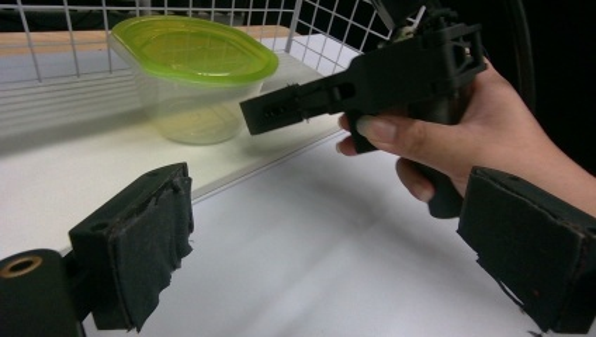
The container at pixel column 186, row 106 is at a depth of 20 cm.
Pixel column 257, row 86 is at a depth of 21 cm.
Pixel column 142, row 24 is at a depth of 21 cm.
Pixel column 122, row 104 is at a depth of 24 cm.
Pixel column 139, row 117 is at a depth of 23 cm.
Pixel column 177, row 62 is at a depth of 23 cm.
